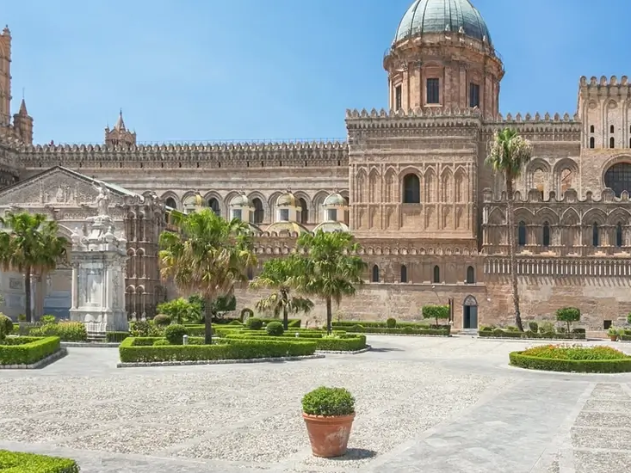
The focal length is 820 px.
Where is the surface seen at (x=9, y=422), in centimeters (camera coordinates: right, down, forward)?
(-569, 346, 1510)

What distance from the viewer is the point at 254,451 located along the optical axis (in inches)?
510

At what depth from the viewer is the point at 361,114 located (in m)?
61.3

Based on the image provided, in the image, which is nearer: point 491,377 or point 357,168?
point 491,377

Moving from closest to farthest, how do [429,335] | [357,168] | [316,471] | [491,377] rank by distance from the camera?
[316,471], [491,377], [429,335], [357,168]

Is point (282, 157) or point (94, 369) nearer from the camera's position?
point (94, 369)

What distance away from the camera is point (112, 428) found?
14.7m

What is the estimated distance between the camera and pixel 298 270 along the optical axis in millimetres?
39866

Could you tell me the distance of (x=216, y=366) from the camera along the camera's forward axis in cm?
2612

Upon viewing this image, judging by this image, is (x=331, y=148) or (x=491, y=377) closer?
(x=491, y=377)

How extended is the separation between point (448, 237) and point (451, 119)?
8678mm

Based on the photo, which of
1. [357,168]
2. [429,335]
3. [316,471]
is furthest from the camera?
[357,168]

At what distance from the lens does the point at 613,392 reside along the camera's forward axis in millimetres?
20978

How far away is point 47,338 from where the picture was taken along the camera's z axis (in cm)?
2871

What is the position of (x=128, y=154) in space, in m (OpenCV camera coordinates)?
(-15.89, -6.99, 69.40)

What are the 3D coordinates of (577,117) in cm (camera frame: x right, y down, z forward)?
(1936, -882, 6119)

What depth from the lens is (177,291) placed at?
2243 inches

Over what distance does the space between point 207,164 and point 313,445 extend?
189ft

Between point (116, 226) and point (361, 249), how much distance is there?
16.9 meters

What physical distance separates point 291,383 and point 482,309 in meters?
34.6

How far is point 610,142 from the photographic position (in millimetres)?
60613

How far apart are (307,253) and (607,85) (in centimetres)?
2592

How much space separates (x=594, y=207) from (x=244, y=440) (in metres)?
46.4
